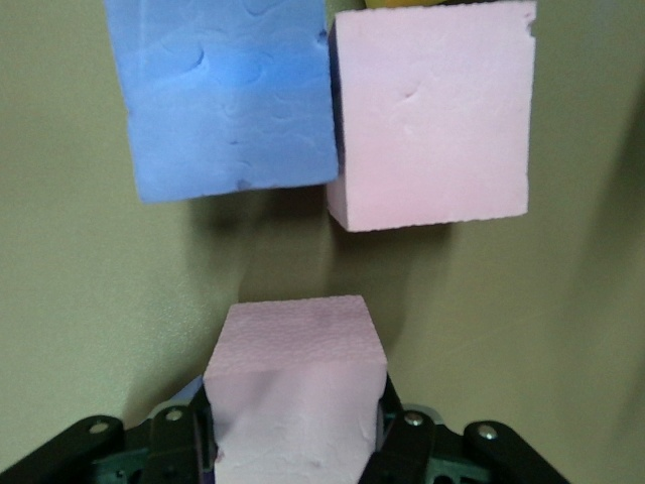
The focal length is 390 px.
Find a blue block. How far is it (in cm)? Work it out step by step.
Location: (225, 78)
Endpoints: (125, 101), (329, 83)
Apparent size = √((329 − 125)² + (101 − 83)²) = 205 px
Physical size ≈ 5.8 cm
Distance = focal length × physical size / apparent size = 390 × 5.8 / 205 = 11.0 cm
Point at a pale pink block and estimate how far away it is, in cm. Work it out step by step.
Location: (437, 78)
Endpoints: (342, 113), (529, 118)
Apparent size = √((529 − 342)² + (118 − 113)²) = 187 px
Physical size ≈ 5.8 cm
Distance = focal length × physical size / apparent size = 390 × 5.8 / 187 = 12.1 cm
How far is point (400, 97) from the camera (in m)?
0.114
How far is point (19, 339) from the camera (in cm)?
17.6
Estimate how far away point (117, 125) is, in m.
0.163
